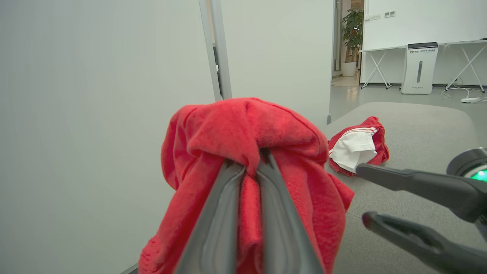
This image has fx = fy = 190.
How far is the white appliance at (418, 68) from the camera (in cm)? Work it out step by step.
Actual span ~ 70.4 cm
Edge pixels: (416, 93), (422, 43)
Span in the image = sqrt((422 - 416)**2 + (93 - 43)**2) = 50 px
Depth = focal length * actual span / span in the image = 190 * 70.4 / 50 = 267.5 cm
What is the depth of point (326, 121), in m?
1.408
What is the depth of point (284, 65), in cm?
96.0
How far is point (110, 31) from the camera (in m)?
0.463
